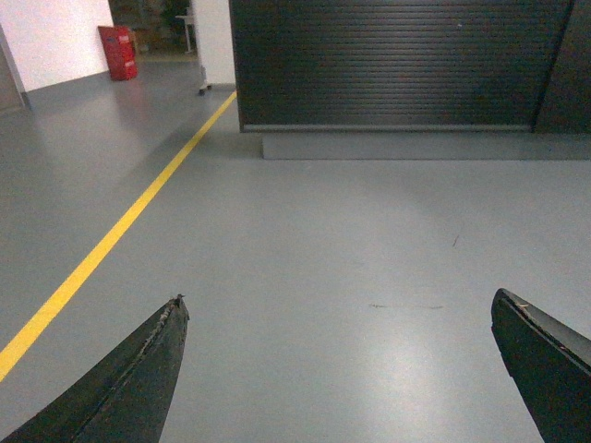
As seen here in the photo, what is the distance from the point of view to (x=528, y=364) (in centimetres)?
8.4

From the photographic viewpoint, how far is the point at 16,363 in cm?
79.3

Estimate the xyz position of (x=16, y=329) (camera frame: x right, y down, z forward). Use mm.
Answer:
(-675, 236, 869)

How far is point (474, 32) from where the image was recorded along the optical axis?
156.2cm

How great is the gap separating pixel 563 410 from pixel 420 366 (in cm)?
77.0

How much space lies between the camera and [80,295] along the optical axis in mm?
961

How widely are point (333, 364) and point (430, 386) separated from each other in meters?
0.198

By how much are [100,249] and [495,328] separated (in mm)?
1256

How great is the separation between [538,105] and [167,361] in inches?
79.74

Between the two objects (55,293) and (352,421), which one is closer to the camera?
(352,421)

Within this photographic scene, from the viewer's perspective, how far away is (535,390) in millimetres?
83

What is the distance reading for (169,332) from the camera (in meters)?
0.088

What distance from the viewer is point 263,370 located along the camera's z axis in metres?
0.775

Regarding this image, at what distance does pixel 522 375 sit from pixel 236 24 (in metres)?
1.825

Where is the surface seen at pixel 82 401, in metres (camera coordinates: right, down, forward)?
(-0.040, 0.031, 0.066)

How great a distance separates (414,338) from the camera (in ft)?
2.746

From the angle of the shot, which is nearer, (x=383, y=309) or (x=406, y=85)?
(x=383, y=309)

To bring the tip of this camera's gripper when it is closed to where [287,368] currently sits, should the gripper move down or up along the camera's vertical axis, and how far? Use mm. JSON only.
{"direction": "down", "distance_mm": 268}

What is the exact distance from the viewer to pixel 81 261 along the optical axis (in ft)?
3.588

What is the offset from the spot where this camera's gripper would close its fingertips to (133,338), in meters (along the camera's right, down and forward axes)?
(-0.047, 0.002, -0.018)

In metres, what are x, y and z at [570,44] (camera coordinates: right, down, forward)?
(1.100, -0.768, 1.529)

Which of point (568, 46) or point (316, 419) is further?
point (568, 46)

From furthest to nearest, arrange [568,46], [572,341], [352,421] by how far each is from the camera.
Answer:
1. [568,46]
2. [352,421]
3. [572,341]

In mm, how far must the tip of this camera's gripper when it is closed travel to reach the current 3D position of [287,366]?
732

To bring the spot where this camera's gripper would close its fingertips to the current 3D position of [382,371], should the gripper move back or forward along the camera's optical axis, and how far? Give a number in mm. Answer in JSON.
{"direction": "forward", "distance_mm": 671}

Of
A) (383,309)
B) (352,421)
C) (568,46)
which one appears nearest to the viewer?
(352,421)

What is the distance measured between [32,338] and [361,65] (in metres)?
1.552
